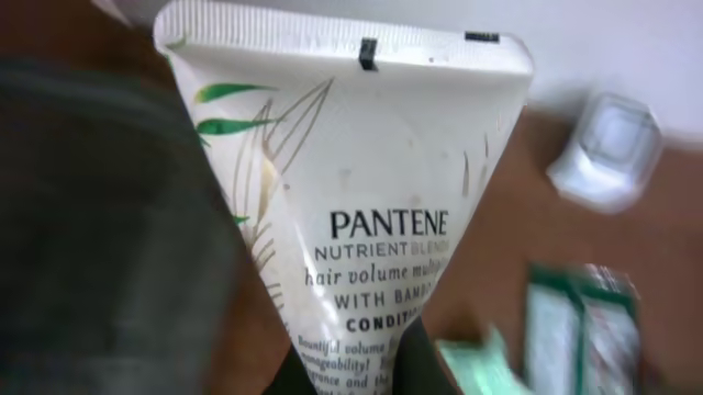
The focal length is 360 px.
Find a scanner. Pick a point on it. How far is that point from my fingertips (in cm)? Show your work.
Where the fingertips would meet: at (348, 324), depth: about 9.5 cm
Scanner: at (607, 148), depth: about 48.4 cm
Forward = object depth - fingertip depth = 48.4 - 9.5 = 38.9 cm
Right of the fingertips: about 35.1 cm
Down from the fingertips: about -10.2 cm
Straight-line distance = sqrt(forward^2 + right^2 + down^2) = sqrt(38.9^2 + 35.1^2 + (-10.2)^2) = 53.4 cm
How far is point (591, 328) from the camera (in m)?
0.459
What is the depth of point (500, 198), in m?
0.533
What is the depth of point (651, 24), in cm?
40.4
